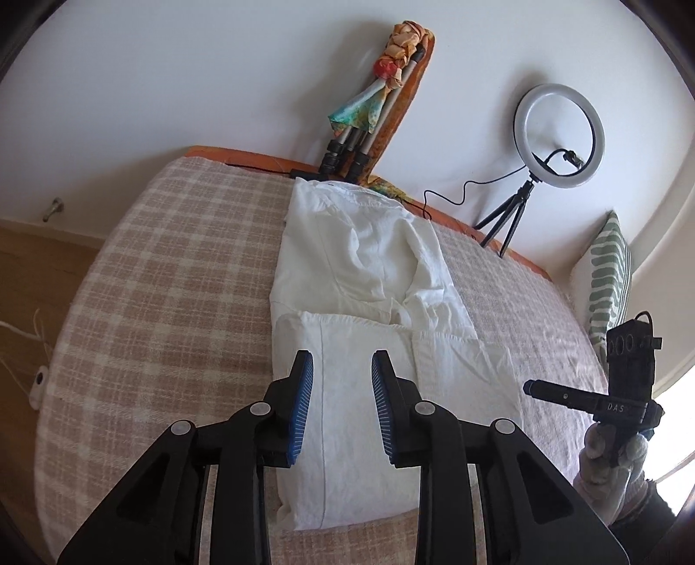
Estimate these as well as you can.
- Find the distance between the partly folded white shirt at (361, 304) and the camera.
- about 10.3 inches
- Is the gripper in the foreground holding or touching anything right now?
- No, its jaws are open and don't appear to be holding anything.
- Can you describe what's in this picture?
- A white garment lies partly folded on a checked bed cover, with a black gripper in the foreground, another handheld black device on the right, and a ring light on a small tripod near the wall.
- How much more remote from the camera is the spot at (257, 81) than the spot at (413, 430)?
- about 10.2 inches
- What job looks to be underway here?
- Folding a white garment on a bed
- The spot at (370, 498) and the spot at (474, 254): which is further from the camera?
- the spot at (474, 254)
